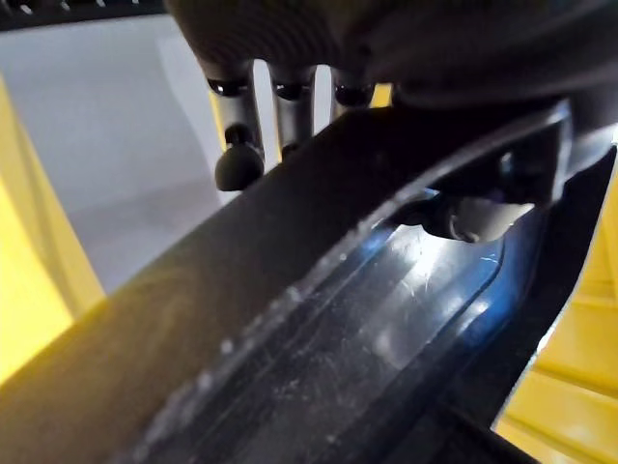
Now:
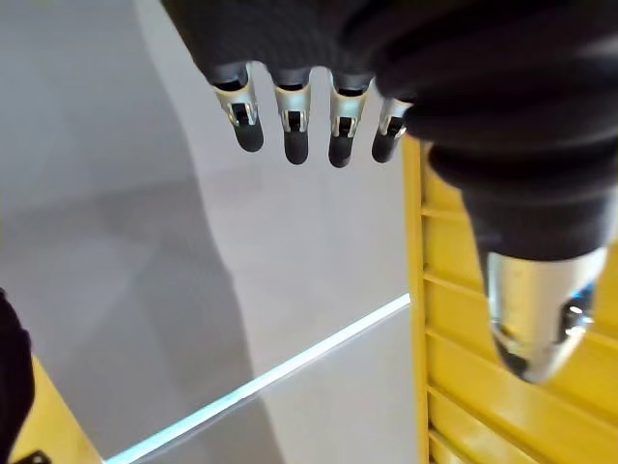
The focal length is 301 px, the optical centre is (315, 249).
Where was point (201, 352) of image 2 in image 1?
hidden
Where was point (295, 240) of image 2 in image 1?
hidden
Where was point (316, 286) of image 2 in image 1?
hidden
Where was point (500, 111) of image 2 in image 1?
on the gripper
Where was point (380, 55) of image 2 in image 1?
on the gripper
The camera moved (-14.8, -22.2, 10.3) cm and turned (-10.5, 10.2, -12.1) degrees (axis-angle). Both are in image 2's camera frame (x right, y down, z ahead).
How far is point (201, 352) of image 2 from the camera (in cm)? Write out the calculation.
In image 1: hidden, so can't triangulate
Depth: about 72.0 cm
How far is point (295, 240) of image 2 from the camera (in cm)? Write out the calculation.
In image 1: hidden, so can't triangulate
Depth: about 77.2 cm
